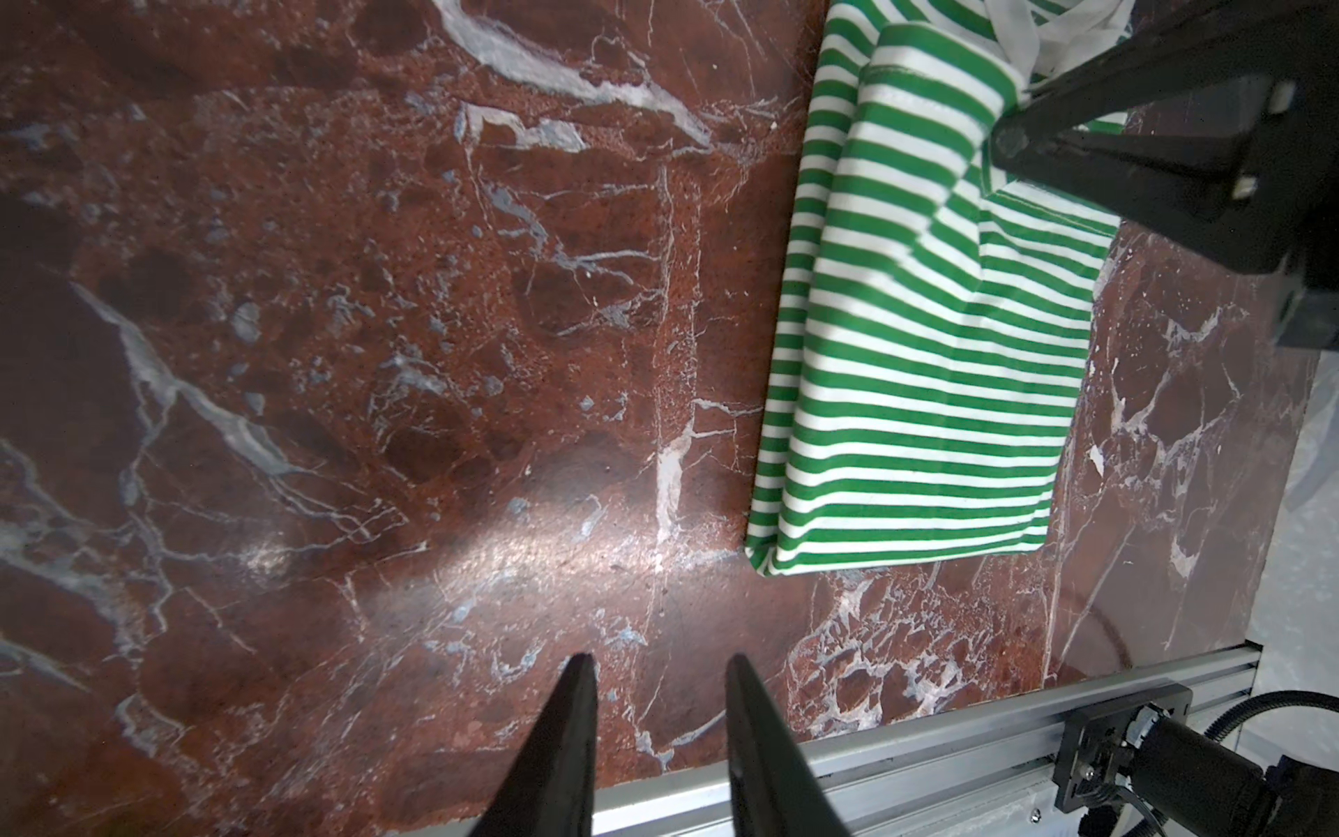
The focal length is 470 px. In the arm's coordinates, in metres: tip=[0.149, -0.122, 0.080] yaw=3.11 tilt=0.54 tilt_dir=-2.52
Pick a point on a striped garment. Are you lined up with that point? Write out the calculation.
Striped garment: at (941, 263)
Where the gripper would land: (566, 544)
Gap right in the picture ~ 0.137 m
Gap up in the picture ~ 0.091 m
Picture right, in the arm's axes = (cos(yaw), sin(yaw)) = (cos(3.11), sin(3.11)) = (-1.000, 0.032)
Picture up, in the arm's axes = (-sin(yaw), cos(yaw)) = (-0.032, -1.000)
Move = gap right * picture right + gap up * picture up = 0.137 * (-1.000, 0.032) + 0.091 * (-0.032, -1.000) = (-0.140, -0.087) m
Goal = tip + move = (0.149, -0.122) + (-0.140, -0.087) = (0.009, -0.209) m
Length of the move = sqrt((-0.140)**2 + (-0.087)**2) = 0.165 m
Lined up (within 0.02 m)? 0.165 >= 0.02, so no
